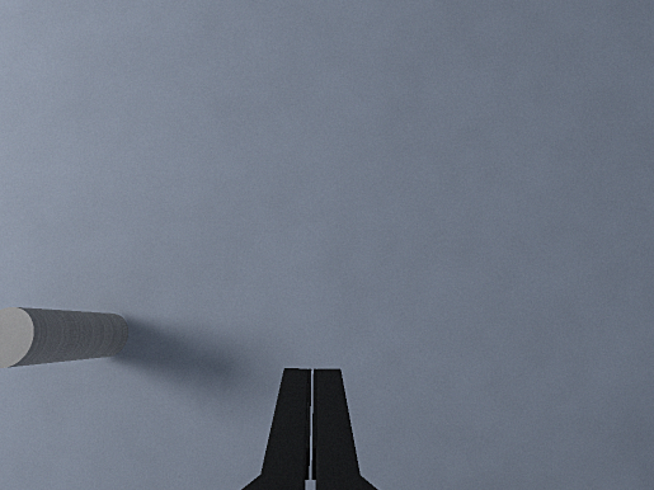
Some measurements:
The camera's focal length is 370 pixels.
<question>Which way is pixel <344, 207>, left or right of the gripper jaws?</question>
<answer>right</answer>
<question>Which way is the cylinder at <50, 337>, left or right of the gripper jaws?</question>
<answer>left</answer>
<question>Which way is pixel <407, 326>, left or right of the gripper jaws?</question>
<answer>right</answer>
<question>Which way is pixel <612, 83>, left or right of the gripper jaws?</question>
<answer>right</answer>
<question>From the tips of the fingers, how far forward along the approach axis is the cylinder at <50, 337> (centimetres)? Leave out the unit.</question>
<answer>7.3</answer>
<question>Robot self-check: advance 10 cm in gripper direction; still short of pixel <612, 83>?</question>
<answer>Yes</answer>
